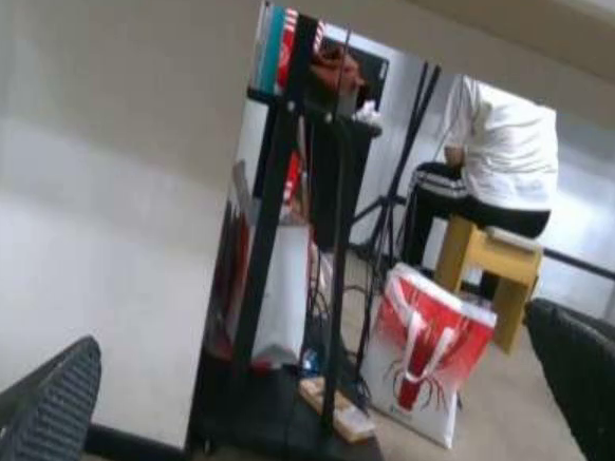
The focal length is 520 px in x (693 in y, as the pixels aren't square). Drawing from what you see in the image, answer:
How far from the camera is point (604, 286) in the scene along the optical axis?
3.25m

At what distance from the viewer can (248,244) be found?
3.640 ft

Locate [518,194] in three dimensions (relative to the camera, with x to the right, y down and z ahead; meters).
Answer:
(0.850, -0.103, 2.155)

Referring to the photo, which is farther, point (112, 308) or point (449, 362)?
point (449, 362)

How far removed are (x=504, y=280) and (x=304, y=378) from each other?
1486 mm

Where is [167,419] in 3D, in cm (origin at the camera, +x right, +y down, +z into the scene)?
(-25.3, 25.9, 89.9)

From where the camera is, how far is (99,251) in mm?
830

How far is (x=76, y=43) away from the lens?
77.3 centimetres

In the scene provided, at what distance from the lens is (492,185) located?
2168 mm

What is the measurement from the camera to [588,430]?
9.6 centimetres

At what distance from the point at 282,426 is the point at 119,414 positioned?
33.2 centimetres

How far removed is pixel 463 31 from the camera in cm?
69.5

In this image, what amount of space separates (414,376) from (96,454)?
2.678 feet

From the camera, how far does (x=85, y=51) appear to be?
2.547 ft

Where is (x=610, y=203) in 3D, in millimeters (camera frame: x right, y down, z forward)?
(1787, -113, 3181)

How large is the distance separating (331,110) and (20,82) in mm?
528

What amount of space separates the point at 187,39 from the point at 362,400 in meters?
0.77

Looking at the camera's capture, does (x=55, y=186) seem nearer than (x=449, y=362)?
Yes

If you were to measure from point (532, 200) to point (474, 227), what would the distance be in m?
0.23

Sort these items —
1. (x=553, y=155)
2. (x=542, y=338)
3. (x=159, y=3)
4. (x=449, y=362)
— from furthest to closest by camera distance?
1. (x=553, y=155)
2. (x=449, y=362)
3. (x=159, y=3)
4. (x=542, y=338)

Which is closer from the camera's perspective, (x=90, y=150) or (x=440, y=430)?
(x=90, y=150)

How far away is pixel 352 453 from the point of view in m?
1.05

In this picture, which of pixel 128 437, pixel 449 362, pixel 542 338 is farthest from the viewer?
pixel 449 362
